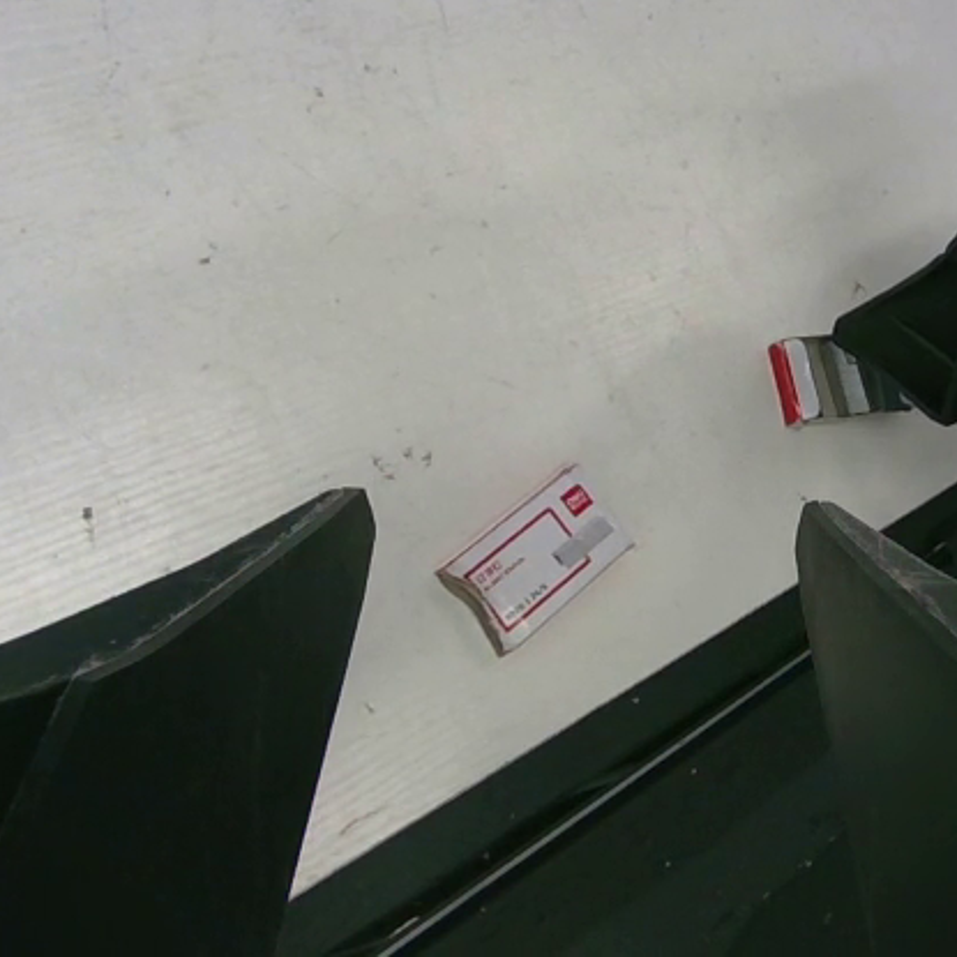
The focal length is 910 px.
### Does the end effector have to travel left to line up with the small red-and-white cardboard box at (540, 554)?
Yes

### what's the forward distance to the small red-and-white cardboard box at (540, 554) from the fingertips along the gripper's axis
9.2 cm

